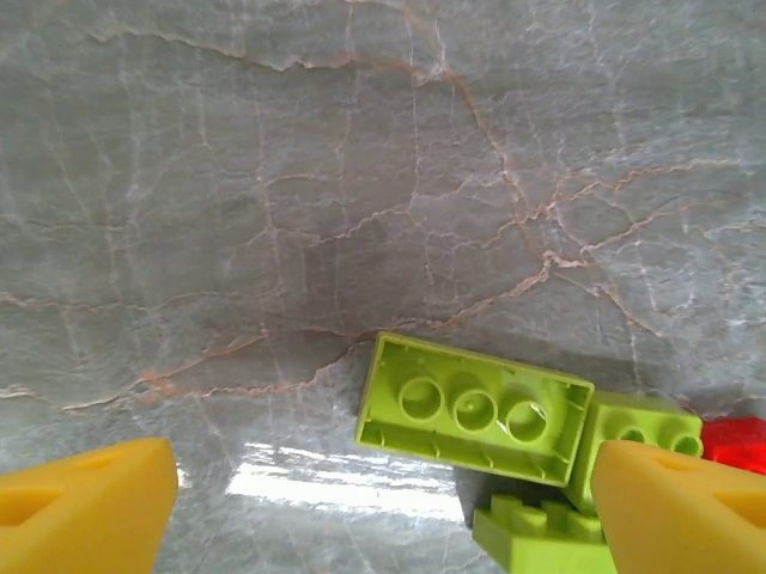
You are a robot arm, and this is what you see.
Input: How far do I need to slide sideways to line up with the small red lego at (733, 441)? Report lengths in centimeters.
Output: Right: 10.5 cm.
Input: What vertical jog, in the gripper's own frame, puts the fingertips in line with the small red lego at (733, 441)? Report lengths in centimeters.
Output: Down: 3.1 cm.
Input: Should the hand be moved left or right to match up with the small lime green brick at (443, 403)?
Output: Right.
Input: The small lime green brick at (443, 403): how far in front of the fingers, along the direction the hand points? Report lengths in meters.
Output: About 0.036 m.
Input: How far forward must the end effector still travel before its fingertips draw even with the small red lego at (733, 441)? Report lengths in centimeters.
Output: About 3.9 cm.
